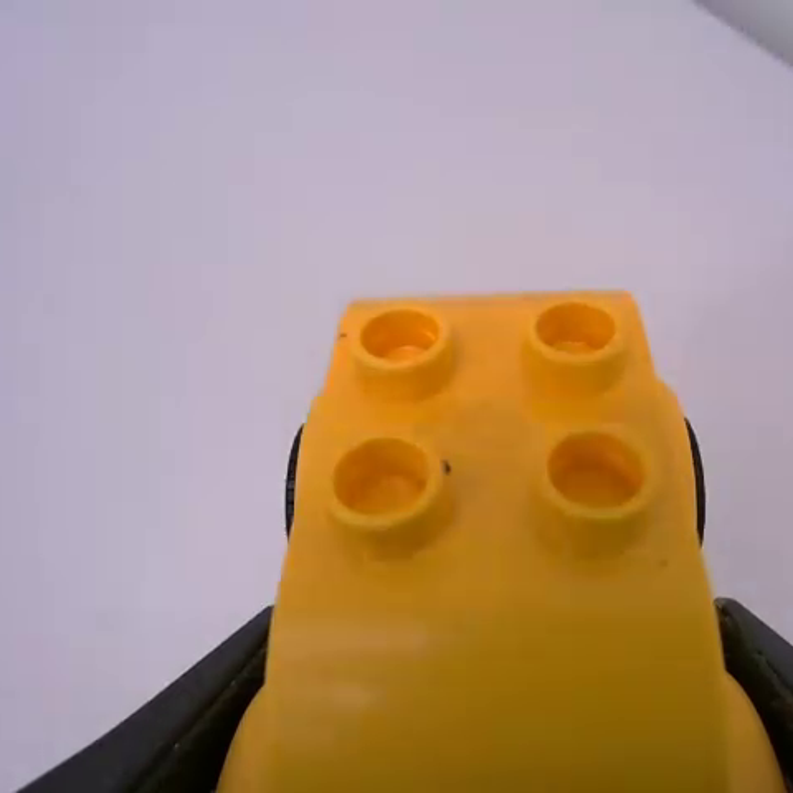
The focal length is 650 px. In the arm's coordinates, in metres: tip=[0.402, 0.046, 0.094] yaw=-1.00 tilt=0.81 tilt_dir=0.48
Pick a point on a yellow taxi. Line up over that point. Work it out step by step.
Yellow taxi: at (493, 579)
Spot straight below the gripper: (499, 641)
Error right in the image ≈ -0.003 m
Error up in the image ≈ 0.006 m
Image right, in the arm's axes = (cos(yaw), sin(yaw)) = (cos(-1.00), sin(-1.00)) = (0.540, -0.841)
Image up, in the arm's axes = (-sin(yaw), cos(yaw)) = (0.841, 0.540)
Move = error right × image right + error up × image up = -0.003 × (0.540, -0.841) + 0.006 × (0.841, 0.540) = (0.003, 0.006) m
Target = tip + move = (0.402, 0.046) + (0.003, 0.006) = (0.405, 0.052) m
Distance to move = √(0.003² + 0.006²) = 0.007 m
Lined up to begin with (within 0.02 m)? 0.007 < 0.02, so yes
